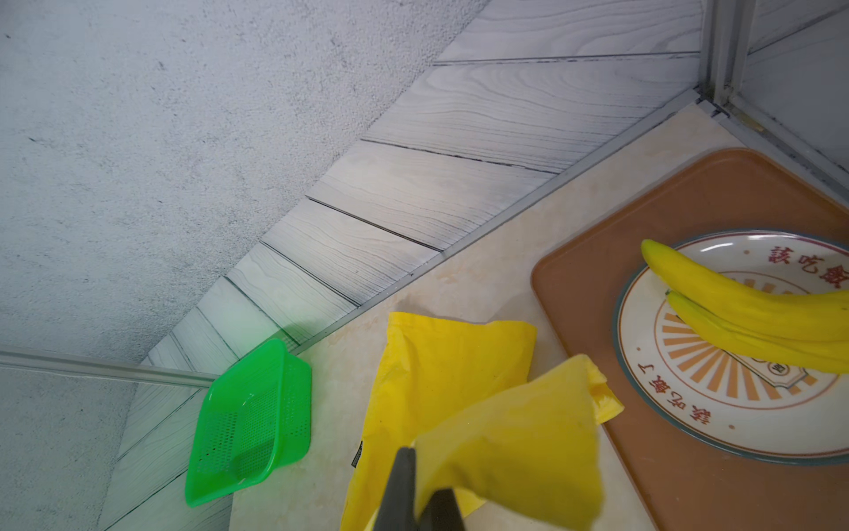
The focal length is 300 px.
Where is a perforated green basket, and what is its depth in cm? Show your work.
Location: (252, 434)
Edges: (188, 470), (311, 379)
Span in the image = √((311 − 188)² + (470 − 379)²) = 153 px
Actual span ≈ 33.5 cm
Distance = focal length × actual span / span in the image = 300 × 33.5 / 153 = 65.7 cm
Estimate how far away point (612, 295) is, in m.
0.364
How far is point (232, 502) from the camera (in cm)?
70.5
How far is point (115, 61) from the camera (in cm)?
36.8
